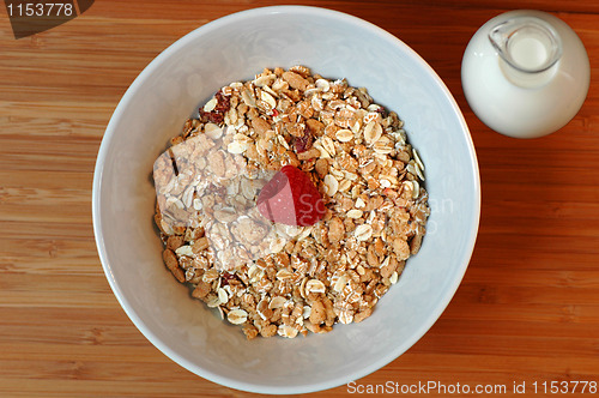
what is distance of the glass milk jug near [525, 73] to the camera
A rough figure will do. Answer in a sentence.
Its depth is about 343mm.

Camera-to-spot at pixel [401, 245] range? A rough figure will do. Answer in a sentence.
It's 372mm away.

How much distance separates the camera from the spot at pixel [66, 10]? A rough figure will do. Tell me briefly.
Looks like 402mm.

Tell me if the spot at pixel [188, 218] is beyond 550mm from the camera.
nope

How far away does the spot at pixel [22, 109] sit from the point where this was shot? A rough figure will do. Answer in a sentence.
I'd estimate 402mm.

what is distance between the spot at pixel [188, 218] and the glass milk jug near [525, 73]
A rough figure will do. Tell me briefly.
About 171mm apart.

